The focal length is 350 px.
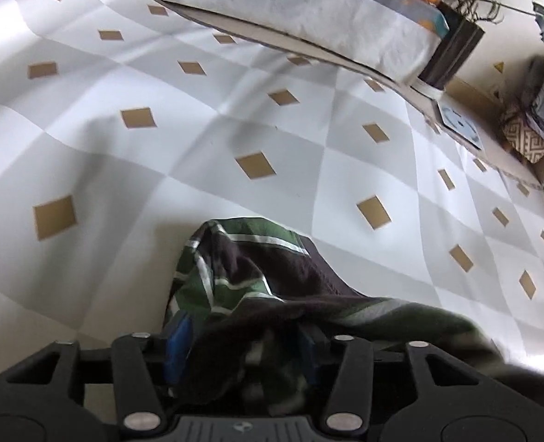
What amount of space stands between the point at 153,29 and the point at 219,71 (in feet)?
0.587

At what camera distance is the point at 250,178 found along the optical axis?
0.419m

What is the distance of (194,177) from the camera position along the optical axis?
37.3cm

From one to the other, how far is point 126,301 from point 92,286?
0.110ft

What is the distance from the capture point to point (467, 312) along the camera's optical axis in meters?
0.363

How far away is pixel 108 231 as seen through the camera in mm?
286

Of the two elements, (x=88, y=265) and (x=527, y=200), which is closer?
(x=88, y=265)

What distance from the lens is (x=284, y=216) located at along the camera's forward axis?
386 mm

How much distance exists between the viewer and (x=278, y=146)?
476 mm

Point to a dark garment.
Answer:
[263, 288]

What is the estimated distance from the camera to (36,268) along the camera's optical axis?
250mm

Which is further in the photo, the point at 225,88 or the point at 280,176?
the point at 225,88

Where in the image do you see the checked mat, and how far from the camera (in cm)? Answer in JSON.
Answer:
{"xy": [147, 113], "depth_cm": 43.0}

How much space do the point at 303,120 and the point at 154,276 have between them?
1.194 ft

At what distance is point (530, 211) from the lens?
69.1cm

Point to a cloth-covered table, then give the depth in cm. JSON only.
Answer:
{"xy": [300, 6], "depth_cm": 124.2}

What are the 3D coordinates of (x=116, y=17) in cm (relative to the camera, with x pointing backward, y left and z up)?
(-54.9, 29.8, 41.3)

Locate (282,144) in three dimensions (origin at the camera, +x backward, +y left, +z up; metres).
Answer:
(-0.480, -0.016, 0.107)

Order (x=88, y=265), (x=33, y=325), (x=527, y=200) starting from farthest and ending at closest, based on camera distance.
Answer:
(x=527, y=200), (x=88, y=265), (x=33, y=325)

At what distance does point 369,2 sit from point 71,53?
1223mm
